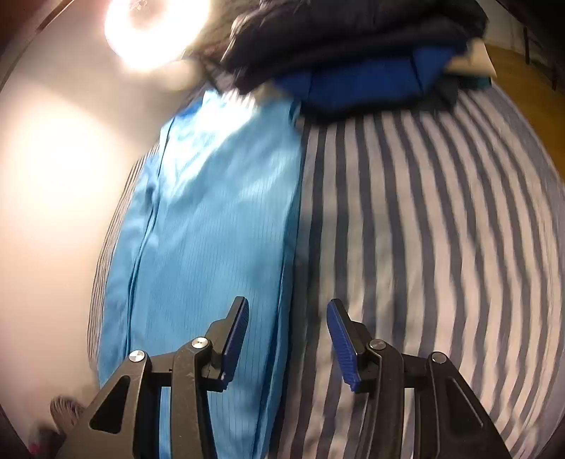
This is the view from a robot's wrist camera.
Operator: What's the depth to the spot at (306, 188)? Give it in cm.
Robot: Somewhere near 22.3 centimeters.
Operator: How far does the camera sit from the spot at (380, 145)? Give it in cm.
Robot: Depth: 19.5 centimeters.
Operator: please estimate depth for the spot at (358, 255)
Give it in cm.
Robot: 17.2 centimeters from the camera.
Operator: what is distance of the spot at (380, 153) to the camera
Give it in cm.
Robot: Somewhere near 19.2 centimeters.
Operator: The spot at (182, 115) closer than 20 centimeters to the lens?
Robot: No.
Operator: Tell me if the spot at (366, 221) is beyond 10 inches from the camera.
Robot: No.
